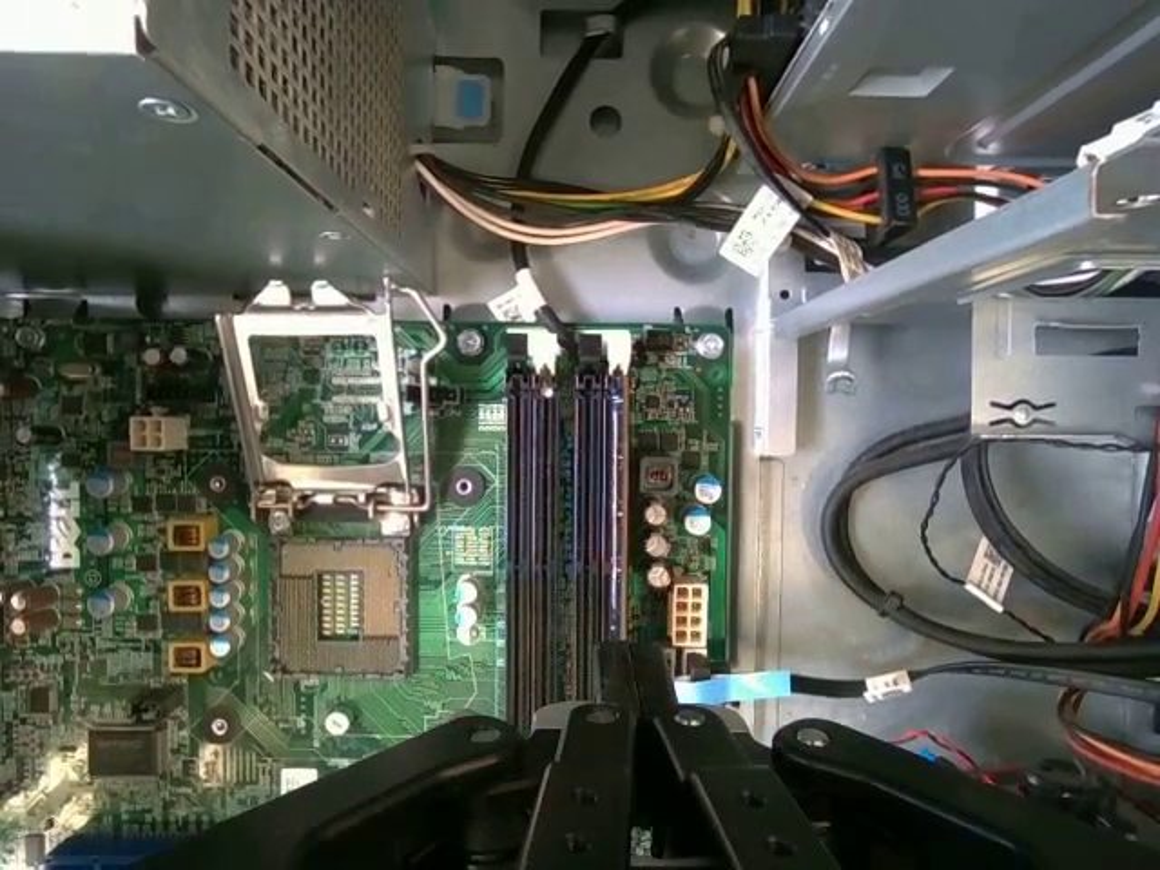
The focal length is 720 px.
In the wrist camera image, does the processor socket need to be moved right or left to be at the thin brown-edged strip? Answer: Right
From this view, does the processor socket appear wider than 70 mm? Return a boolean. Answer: False
